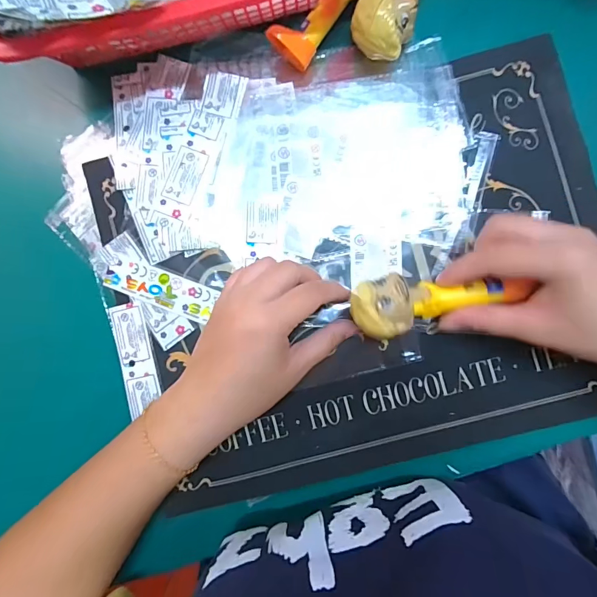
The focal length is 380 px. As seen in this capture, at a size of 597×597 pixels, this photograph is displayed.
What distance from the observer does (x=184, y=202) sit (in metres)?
0.303

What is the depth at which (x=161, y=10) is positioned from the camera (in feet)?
0.802

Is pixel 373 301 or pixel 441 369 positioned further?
pixel 441 369

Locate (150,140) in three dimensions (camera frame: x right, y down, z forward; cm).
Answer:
(-12.1, -13.1, 30.8)

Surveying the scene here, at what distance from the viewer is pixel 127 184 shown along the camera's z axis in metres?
0.312

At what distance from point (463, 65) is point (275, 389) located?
28.9 cm

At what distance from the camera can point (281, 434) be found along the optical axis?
309 millimetres

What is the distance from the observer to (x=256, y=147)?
30.1 cm

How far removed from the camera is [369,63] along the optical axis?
11.60 inches

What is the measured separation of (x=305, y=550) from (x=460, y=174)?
0.282m

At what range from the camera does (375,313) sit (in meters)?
0.256

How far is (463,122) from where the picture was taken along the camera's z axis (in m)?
0.286

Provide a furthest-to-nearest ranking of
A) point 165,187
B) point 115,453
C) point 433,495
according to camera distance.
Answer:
point 165,187 → point 115,453 → point 433,495

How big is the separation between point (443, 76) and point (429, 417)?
0.269 m

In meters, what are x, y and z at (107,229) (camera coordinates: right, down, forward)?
(-0.158, -0.059, 0.319)

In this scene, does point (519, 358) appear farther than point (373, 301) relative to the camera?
Yes

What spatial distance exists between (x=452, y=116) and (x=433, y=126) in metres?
0.017

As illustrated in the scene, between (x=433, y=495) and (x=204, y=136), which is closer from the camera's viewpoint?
(x=433, y=495)

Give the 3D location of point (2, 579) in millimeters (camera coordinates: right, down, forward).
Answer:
(-197, 186, 272)

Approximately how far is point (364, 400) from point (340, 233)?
133mm

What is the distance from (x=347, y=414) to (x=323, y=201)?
170mm

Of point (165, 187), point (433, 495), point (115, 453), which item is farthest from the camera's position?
point (165, 187)

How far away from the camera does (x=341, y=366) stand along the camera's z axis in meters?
0.303
